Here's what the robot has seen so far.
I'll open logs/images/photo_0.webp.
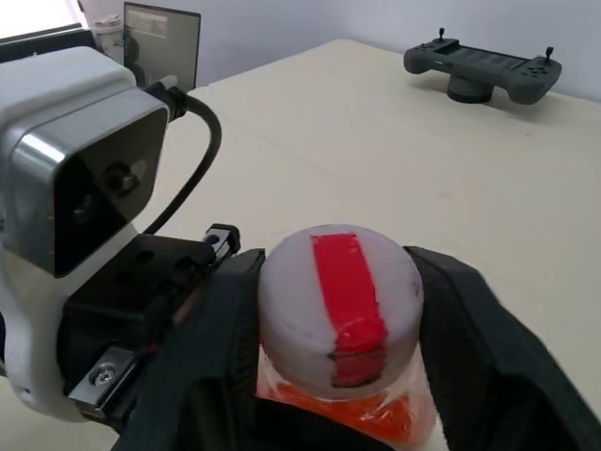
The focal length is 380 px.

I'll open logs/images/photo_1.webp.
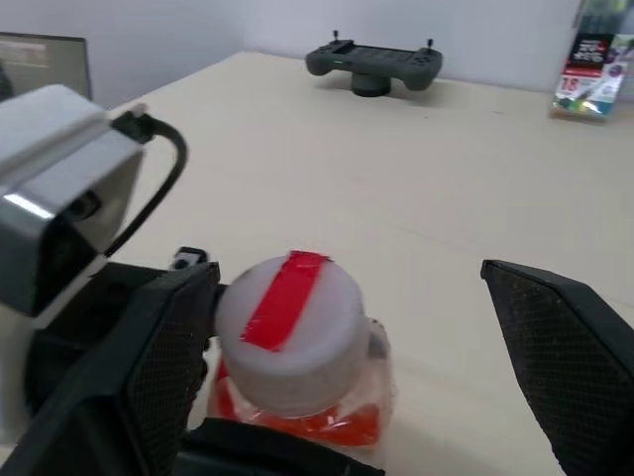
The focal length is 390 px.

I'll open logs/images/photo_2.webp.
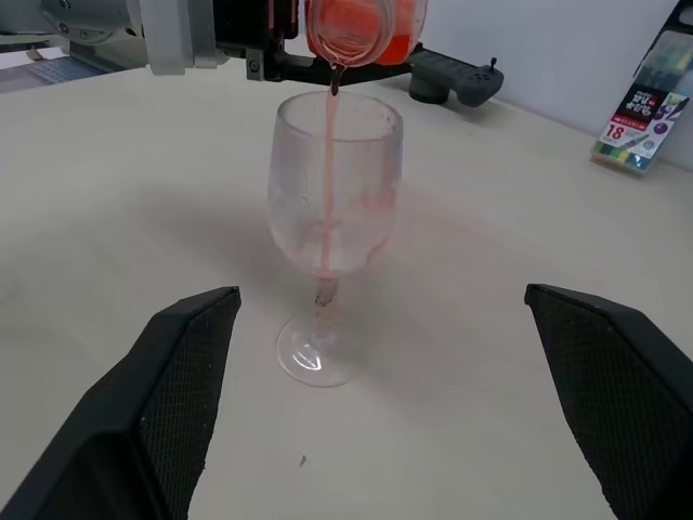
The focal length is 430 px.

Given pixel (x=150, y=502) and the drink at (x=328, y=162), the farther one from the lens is the drink at (x=328, y=162).
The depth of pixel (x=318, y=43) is 8.3 in.
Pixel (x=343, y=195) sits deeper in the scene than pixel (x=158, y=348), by 5.6 in.
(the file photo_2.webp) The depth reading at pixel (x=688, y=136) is 22.1 in.
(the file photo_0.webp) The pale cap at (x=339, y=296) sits 3.2 in from the camera.
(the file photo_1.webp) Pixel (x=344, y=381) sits 3.8 in from the camera.
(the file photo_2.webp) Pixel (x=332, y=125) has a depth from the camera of 8.6 in.
